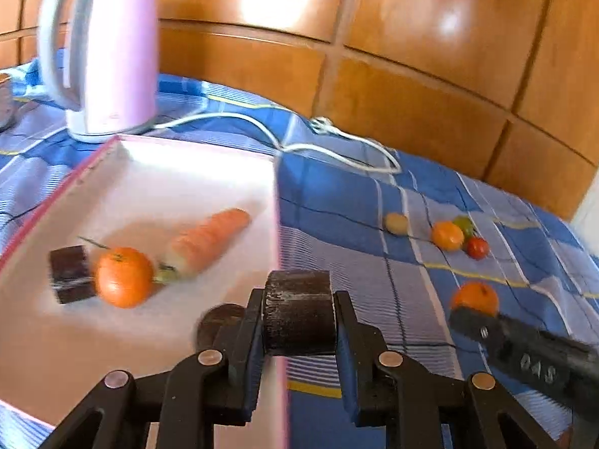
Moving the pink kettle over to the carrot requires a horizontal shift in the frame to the right.
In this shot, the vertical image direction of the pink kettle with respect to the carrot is up.
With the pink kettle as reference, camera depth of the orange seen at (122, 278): closer.
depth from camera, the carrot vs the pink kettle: closer
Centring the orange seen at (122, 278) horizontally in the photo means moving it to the right.
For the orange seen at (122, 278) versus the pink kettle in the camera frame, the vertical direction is down.
